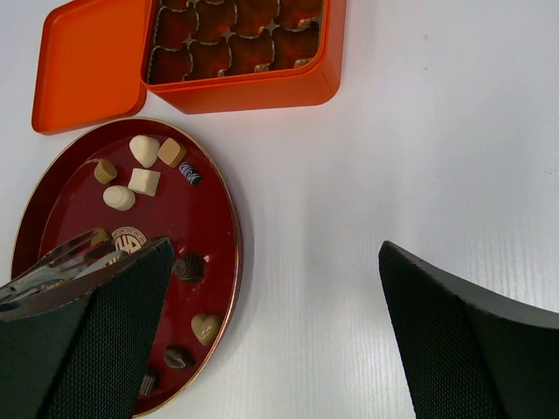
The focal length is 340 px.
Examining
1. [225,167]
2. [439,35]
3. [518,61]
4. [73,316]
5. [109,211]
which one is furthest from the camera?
[109,211]

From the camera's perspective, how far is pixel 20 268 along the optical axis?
1.310ft

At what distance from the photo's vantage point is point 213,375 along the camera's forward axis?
1.018 ft

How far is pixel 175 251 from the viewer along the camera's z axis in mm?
343

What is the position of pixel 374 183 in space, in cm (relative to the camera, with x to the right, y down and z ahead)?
(7.8, -2.1, 28.5)

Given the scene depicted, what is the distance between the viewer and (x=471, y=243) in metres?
0.252

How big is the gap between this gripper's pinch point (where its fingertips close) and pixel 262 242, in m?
0.166

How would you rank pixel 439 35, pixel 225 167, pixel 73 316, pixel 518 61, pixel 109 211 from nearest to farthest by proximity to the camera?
1. pixel 73 316
2. pixel 518 61
3. pixel 439 35
4. pixel 225 167
5. pixel 109 211

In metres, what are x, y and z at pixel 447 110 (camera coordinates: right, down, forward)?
(0.134, -0.080, 0.274)

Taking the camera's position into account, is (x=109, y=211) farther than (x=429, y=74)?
Yes

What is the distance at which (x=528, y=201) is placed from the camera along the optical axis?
243 mm

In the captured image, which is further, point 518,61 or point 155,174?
point 155,174

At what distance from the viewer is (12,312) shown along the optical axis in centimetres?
7.4

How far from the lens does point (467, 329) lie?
8.0cm

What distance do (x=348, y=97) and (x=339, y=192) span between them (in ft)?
0.286

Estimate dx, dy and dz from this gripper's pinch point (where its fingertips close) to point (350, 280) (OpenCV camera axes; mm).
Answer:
(60, 41, 130)

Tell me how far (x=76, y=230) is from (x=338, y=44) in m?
0.353

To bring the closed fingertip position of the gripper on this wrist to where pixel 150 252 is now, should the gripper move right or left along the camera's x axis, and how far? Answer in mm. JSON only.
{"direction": "left", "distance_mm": 46}

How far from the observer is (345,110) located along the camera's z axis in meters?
0.305

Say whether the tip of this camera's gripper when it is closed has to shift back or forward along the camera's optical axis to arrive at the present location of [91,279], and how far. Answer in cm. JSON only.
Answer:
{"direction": "back", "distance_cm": 5.0}

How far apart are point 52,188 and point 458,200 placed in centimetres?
44.0

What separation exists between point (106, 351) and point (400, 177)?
244 millimetres

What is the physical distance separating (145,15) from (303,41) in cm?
24.3

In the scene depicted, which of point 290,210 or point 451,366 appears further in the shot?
point 290,210

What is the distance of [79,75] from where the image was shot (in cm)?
44.8

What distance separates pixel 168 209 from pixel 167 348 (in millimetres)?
136

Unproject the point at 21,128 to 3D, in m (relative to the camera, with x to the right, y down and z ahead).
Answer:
(-0.366, -0.113, 0.477)
